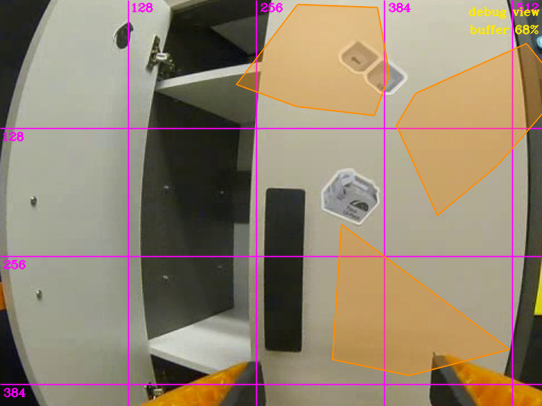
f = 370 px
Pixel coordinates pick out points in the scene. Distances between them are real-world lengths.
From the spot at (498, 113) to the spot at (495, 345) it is 25.0 centimetres.
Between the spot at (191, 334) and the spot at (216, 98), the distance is 43.0 centimetres.
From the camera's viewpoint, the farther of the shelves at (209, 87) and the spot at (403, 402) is the shelves at (209, 87).
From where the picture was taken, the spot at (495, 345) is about 26.5 centimetres away.
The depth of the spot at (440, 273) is 28.0 centimetres.
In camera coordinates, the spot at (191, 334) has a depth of 54.9 centimetres.
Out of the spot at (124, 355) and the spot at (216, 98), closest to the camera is the spot at (124, 355).
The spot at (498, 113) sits 26.9 centimetres from the camera.
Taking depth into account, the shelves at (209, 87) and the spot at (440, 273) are 41.4 centimetres apart.
